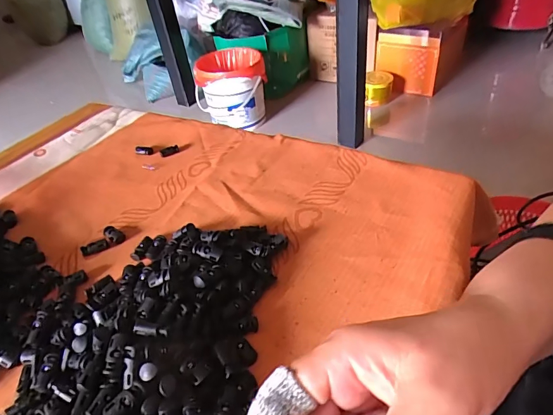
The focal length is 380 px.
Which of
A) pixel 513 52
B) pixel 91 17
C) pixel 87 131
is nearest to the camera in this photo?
pixel 87 131

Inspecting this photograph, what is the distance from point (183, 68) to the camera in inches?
64.42

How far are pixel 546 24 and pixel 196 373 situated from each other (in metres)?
2.383

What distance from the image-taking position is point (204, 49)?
1814 mm

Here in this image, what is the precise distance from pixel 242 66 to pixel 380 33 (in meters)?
0.600

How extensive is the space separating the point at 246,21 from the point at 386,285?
148.4 centimetres

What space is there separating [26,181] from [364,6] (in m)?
1.182

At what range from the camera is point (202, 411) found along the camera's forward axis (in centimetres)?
24.7

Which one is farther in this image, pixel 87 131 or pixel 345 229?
pixel 87 131

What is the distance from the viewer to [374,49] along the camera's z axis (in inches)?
65.00

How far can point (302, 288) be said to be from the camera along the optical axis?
0.338 meters

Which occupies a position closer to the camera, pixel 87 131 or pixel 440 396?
pixel 440 396

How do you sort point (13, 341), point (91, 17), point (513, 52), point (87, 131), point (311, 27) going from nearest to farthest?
point (13, 341)
point (87, 131)
point (311, 27)
point (513, 52)
point (91, 17)

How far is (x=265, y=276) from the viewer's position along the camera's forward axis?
13.49 inches

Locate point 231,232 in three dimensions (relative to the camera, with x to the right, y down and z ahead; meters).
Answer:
(-0.043, 0.024, 0.370)

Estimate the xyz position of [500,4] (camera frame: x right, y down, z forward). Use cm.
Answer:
(110.6, -100.0, 189.8)

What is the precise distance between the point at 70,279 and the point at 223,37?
1.423 meters

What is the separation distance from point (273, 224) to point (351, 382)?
0.245 metres

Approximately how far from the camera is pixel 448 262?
33.7 cm

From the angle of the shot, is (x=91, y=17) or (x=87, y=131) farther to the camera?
(x=91, y=17)

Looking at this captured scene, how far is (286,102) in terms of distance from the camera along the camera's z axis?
1.790m

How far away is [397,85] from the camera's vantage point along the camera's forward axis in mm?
1665

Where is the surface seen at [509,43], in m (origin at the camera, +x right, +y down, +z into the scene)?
(1.237, -0.870, 2.047)
